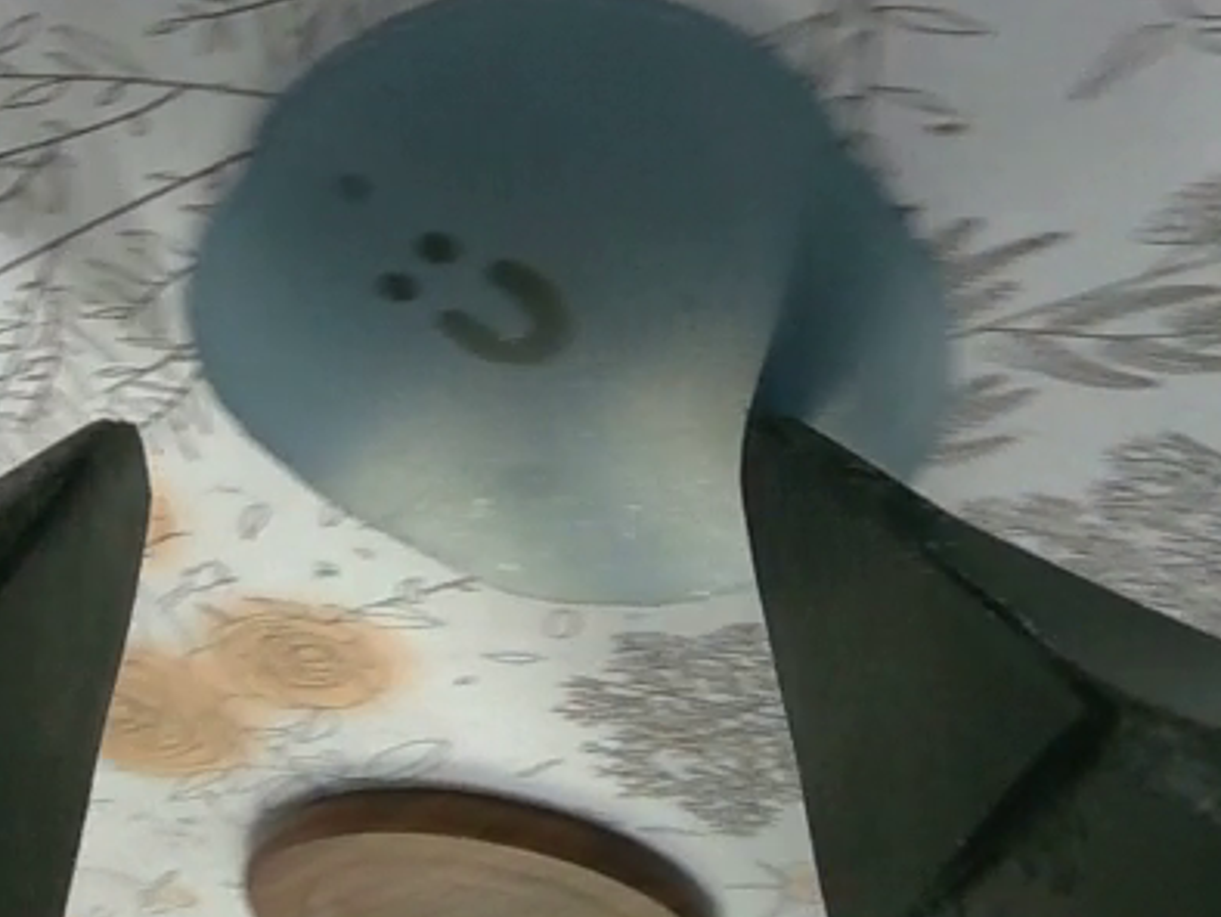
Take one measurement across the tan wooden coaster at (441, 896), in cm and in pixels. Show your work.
Actual span ≈ 8.5 cm
Edges: (249, 898), (705, 898)
Span in the image = 705 - 249 = 456 px
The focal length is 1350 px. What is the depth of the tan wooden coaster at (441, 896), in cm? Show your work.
Depth = focal length * actual span / span in the image = 1350 * 8.5 / 456 = 25.2 cm
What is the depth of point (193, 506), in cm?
18.3
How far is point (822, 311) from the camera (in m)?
0.140
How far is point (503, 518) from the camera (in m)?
0.173
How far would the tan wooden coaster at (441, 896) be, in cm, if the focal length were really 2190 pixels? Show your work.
Depth = focal length * actual span / span in the image = 2190 * 8.5 / 456 = 40.8 cm
